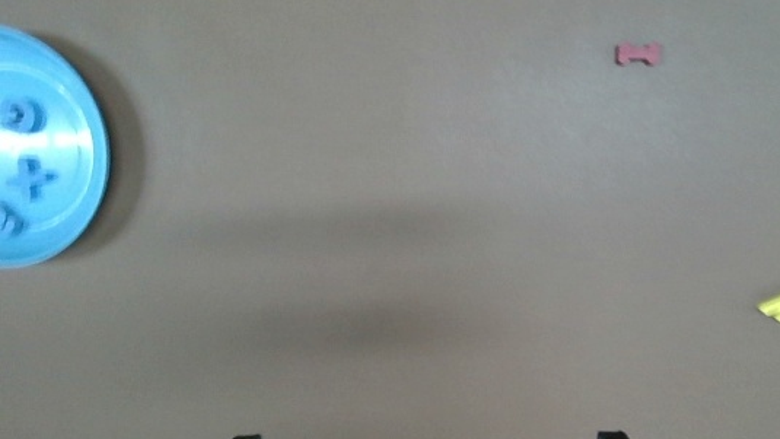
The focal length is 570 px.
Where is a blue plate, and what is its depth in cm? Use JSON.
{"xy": [53, 134], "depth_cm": 45.7}
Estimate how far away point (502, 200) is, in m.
0.47
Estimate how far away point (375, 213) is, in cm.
47.2
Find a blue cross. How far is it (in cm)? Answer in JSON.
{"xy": [31, 178], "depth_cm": 46.3}
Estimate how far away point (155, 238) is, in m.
0.48
